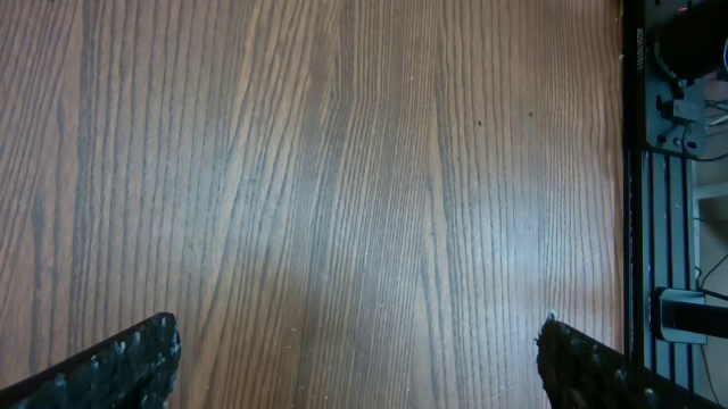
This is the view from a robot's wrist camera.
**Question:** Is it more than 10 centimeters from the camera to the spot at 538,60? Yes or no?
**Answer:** yes

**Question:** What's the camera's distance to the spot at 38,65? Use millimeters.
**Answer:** The spot at 38,65 sits about 262 millimeters away.

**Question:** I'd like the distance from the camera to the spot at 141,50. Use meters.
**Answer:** The spot at 141,50 sits about 0.279 meters away.

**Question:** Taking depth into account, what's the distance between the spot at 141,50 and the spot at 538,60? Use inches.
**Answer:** 13.7 inches

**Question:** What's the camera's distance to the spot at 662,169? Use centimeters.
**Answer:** Close to 35.1 centimeters.

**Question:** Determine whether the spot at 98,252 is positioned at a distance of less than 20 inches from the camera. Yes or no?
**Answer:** yes

